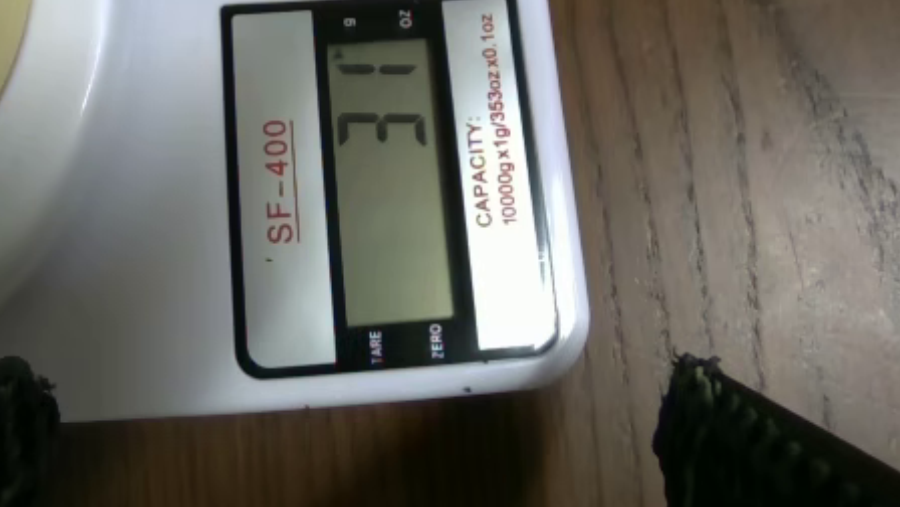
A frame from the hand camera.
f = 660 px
To center the scale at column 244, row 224 on the tool axis, the gripper moves 2.0 centimetres to the left and 1.3 centimetres up.
Only counting the approach direction, the scale is forward of the fingertip plane by 2.9 centimetres.
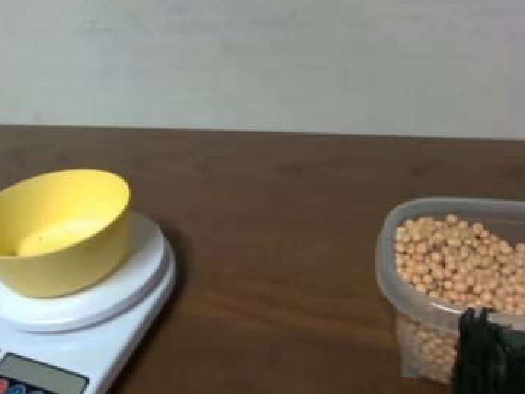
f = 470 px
Only counting the approach direction, the scale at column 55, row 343 is forward of the fingertip plane by 17.1 centimetres.
